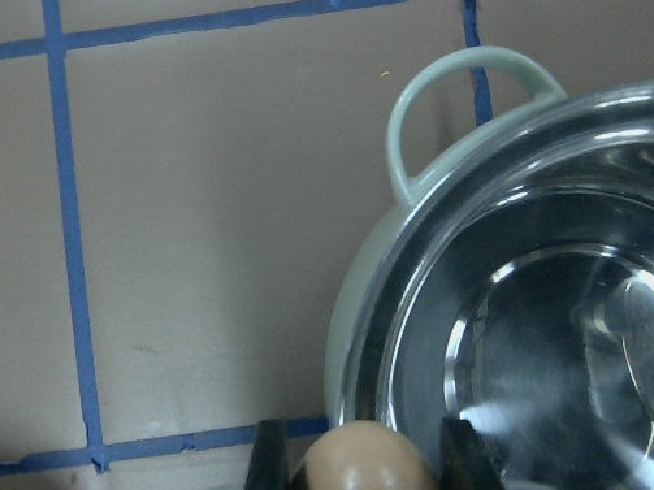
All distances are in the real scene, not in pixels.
What is the distance between the spot at (524, 228) and the spot at (505, 304), measured point to point? Use a full sentence.
In the real scene, the spot at (524, 228) and the spot at (505, 304) are separated by 4 cm, point to point.
Judging by depth only, is the spot at (524, 228) nearer to the viewer than the spot at (541, 12)? Yes or no?
Yes
What's the depth to the spot at (104, 250)? Use a full sentence.
Measured from the camera, the spot at (104, 250) is 35 cm away.
